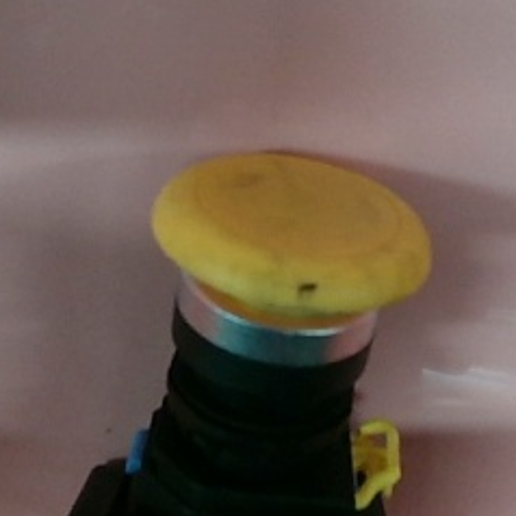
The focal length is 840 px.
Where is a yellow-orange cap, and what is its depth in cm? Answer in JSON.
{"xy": [295, 237], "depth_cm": 12.6}
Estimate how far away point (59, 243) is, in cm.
14.5
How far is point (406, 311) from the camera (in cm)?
14.7
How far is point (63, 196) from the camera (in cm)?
14.1
